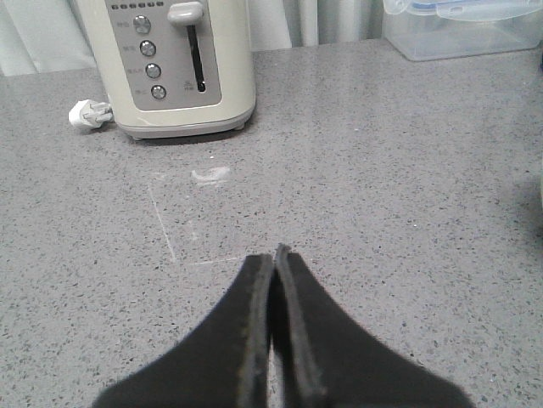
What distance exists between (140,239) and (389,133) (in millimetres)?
266

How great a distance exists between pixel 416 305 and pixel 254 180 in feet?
0.581

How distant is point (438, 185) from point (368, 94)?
183mm

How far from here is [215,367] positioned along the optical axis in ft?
0.215

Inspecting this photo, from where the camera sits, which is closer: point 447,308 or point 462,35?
point 447,308

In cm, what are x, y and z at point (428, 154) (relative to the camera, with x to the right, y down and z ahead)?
(14.8, -2.9, 39.7)

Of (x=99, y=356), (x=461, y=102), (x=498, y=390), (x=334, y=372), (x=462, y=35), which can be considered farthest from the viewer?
(x=462, y=35)

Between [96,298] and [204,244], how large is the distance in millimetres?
83

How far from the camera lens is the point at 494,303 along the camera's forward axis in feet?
0.868

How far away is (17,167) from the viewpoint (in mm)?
426

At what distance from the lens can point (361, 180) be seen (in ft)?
1.219

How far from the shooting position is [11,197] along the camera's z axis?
1.266 feet

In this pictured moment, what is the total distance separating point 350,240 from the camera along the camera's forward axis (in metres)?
0.314

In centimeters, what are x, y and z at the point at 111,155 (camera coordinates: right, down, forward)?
(-16.6, -3.0, 43.2)

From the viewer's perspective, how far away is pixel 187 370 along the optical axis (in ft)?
0.213

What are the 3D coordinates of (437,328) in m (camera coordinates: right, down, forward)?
(0.100, 0.087, 0.254)

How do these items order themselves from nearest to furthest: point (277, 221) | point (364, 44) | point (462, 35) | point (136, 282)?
point (136, 282) → point (277, 221) → point (462, 35) → point (364, 44)

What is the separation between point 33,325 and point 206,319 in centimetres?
24.7

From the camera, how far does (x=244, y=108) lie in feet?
1.408

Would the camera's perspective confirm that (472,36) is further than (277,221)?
Yes

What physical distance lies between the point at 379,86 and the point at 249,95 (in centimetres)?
18.3

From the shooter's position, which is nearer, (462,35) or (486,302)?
(486,302)

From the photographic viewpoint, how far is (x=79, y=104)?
0.458 meters
